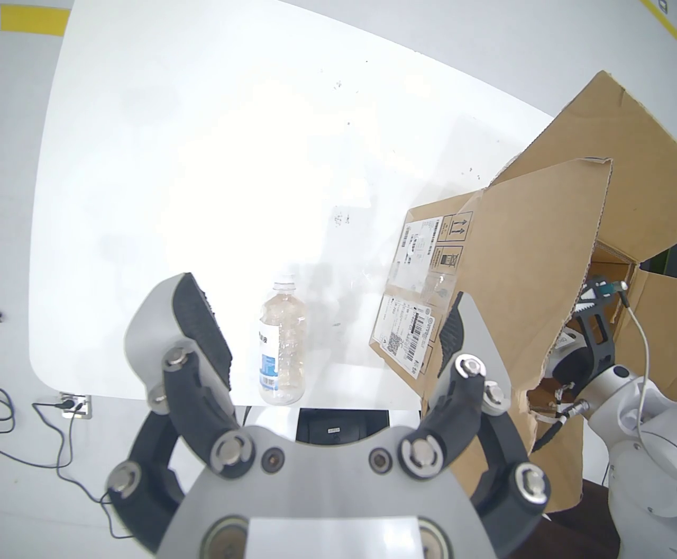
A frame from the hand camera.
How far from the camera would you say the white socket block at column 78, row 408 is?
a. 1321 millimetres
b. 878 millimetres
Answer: b.
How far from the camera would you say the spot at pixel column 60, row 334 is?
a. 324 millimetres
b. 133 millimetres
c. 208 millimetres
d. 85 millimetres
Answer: a.
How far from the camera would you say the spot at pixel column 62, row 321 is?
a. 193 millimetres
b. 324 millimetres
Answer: b.
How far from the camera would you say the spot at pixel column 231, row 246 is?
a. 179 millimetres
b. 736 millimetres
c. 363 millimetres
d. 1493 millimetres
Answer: c.
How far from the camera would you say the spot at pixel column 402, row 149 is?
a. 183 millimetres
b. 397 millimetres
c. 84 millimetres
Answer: b.
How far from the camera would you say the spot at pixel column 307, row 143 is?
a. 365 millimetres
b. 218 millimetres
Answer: a.
